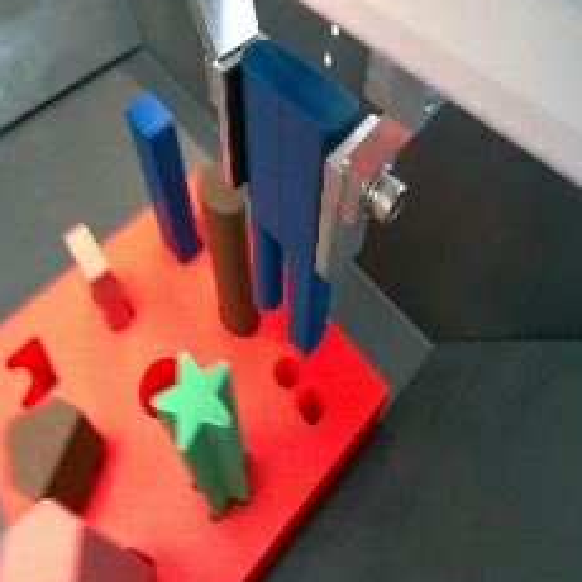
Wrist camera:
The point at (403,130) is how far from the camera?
10.4 centimetres
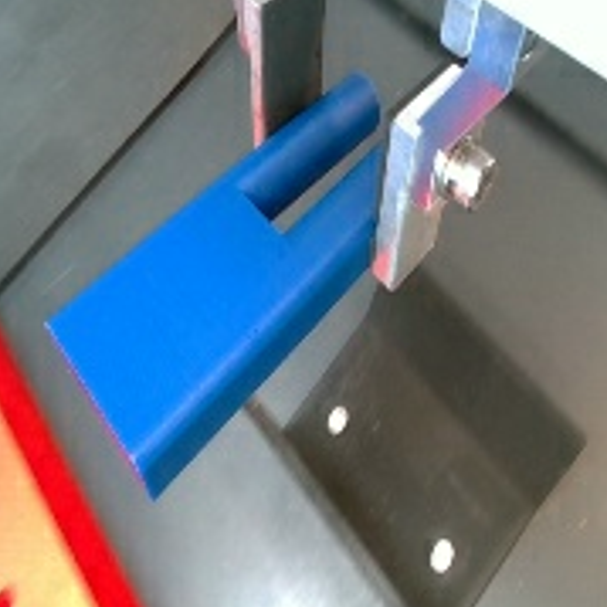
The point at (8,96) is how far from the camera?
36.1 centimetres
